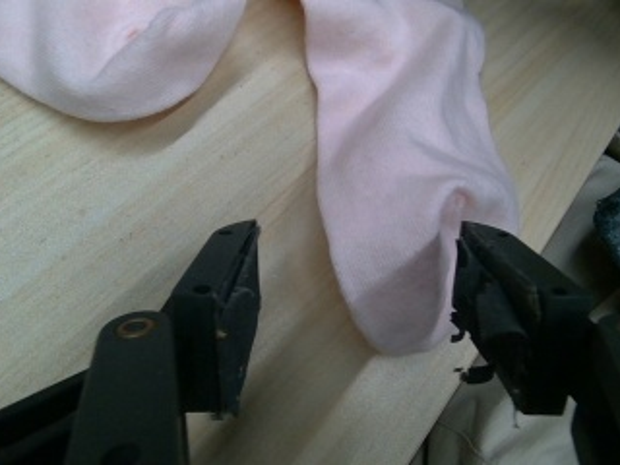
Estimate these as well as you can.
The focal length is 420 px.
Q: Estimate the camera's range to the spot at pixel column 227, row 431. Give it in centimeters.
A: I'd estimate 10.9 cm.
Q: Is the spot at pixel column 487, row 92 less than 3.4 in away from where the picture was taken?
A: No
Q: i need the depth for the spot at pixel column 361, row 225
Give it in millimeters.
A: The depth is 116 mm.
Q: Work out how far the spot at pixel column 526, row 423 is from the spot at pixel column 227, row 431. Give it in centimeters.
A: Roughly 11.9 cm.
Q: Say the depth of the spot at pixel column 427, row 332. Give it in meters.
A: That's 0.118 m.
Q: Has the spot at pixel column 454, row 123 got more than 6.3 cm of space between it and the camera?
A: Yes
